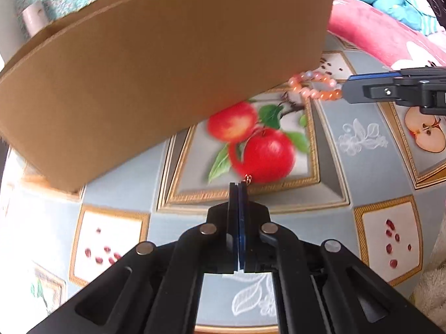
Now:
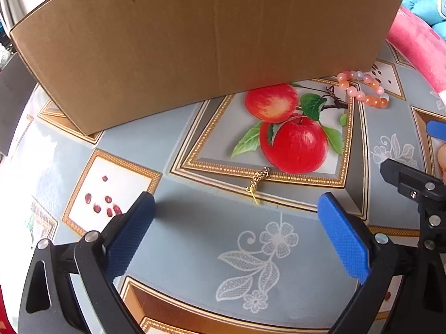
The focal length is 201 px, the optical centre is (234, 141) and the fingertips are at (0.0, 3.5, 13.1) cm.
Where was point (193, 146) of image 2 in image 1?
[171, 181]
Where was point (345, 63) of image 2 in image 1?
[293, 67]
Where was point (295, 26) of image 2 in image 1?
[237, 47]
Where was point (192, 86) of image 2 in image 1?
[157, 126]
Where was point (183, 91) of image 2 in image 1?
[150, 132]
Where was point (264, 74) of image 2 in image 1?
[220, 98]
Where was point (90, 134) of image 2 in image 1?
[73, 191]
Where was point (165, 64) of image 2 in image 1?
[128, 110]
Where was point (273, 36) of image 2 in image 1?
[219, 61]
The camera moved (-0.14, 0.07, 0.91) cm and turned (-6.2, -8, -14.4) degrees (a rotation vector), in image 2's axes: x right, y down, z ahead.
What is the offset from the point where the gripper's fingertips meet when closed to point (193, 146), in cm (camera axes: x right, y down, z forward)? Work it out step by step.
Same point in image 1: (171, 181)
Lens distortion: small
Without the rotation = (171, 181) rotated by (6.2, 8, 14.4) degrees = (196, 145)
Disparity in x = 196 - 193 = 3 px, too small to triangulate
Depth ≈ 13.2 cm
Right of the camera = (x - centre x) · depth / focal length = (193 - 234) · 13.2 / 201 = -2.7 cm
Down from the camera = (y - centre y) · depth / focal length = (146 - 141) · 13.2 / 201 = 0.3 cm
Offset = (right, down, depth) - fingertips = (-2.7, 0.3, 13.2) - (0.0, 3.5, 13.1) = (-2.7, -3.2, 0.1) cm
Is that point where the fingertips would close? no
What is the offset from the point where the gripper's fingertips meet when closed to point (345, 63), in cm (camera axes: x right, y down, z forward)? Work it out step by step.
Same point in image 1: (293, 67)
Lens distortion: too large to triangulate
Depth ≈ 15.6 cm
Right of the camera ≈ 10.3 cm
Down from the camera ≈ -7.3 cm
Offset = (right, down, depth) - fingertips = (10.3, -7.3, 15.6) - (0.0, 3.5, 13.1) = (10.3, -10.8, 2.5) cm
Is that point where the fingertips would close? no
